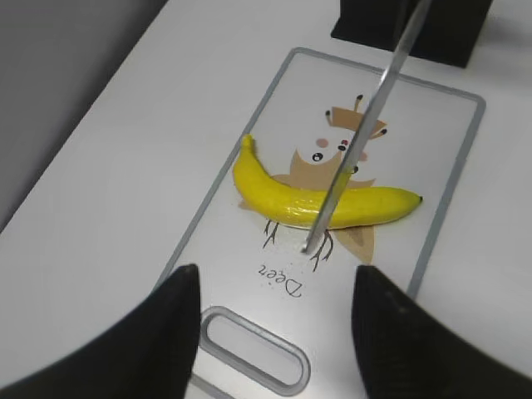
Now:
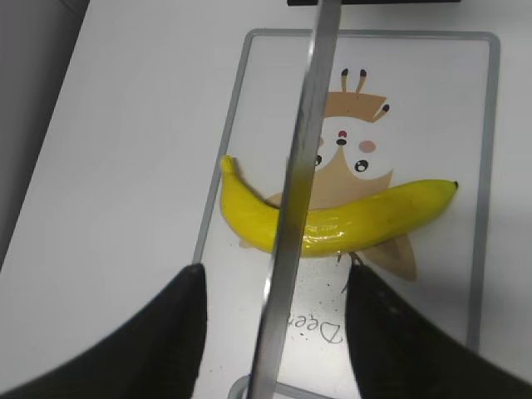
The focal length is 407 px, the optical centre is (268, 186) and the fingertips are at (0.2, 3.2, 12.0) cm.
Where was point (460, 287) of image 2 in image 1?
[403, 278]
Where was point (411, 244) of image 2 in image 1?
[374, 236]
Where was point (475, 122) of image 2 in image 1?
[449, 158]
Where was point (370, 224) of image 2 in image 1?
[345, 208]
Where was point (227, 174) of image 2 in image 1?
[245, 149]
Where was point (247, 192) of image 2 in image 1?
[258, 166]
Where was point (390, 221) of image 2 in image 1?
[361, 211]
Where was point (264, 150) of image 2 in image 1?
[280, 139]
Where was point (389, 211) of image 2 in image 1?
[363, 204]
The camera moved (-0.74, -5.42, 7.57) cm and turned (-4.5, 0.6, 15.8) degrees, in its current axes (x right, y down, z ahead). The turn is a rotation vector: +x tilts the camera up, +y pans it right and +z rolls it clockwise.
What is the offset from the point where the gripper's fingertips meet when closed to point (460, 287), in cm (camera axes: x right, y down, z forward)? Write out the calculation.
Match in image 1: (403, 278)
Lens distortion: small
Without the rotation = (403, 278) rotated by (4.5, -0.6, -15.8) degrees = (412, 206)
Shift in y = 206 - 287 = -81 px
Pixels from centre = 206 - 186 = 20 px
Depth = (focal length · move down - pixels from centre · move ahead) / shift = (407 · (-5.42) - 20 · 7.57) / (-81) = (-2205.94 - 151.4) / (-81) = -2357.34 / (-81) = 29.1 cm
Right of the camera ≈ 13.5 cm
Down from the camera ≈ 7.1 cm
Offset = (right, down, depth) - fingertips = (13.5, 7.1, 29.1) - (0.2, 3.2, 12.0) = (13.3, 3.9, 17.1) cm
Between the fingers? no
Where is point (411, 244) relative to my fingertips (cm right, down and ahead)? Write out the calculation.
Match in image 1: (374, 236)
Lens distortion: small
Without the rotation = (374, 236) rotated by (4.5, -0.6, -15.8) degrees = (374, 174)
Shift in y = 174 - 244 = -70 px
Pixels from centre = 174 - 186 = -12 px
Depth = (focal length · move down - pixels from centre · move ahead) / shift = (407 · (-5.42) - (-12) · 7.57) / (-70) = (-2205.94 - (-90.84)) / (-70) = -2115.1 / (-70) = 30.2 cm
Right of the camera = (x - centre x) · depth / focal length = (411 - 268) · 30.2 / 407 = 10.6 cm
Down from the camera = (y - centre y) · depth / focal length = (244 - 186) · 30.2 / 407 = 4.3 cm
Offset = (right, down, depth) - fingertips = (10.6, 4.3, 30.2) - (0.2, 3.2, 12.0) = (10.4, 1.1, 18.2) cm
Between the fingers? no
